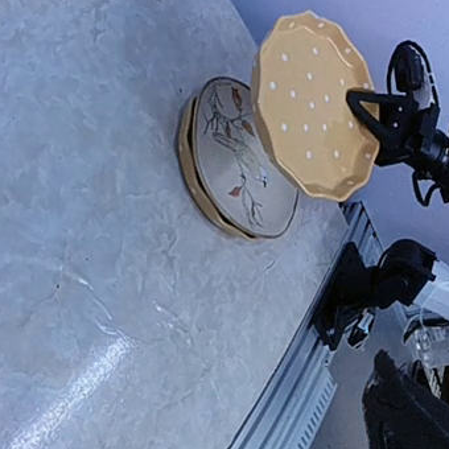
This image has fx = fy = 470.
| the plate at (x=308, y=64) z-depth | 451 millimeters |
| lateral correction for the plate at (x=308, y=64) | right |
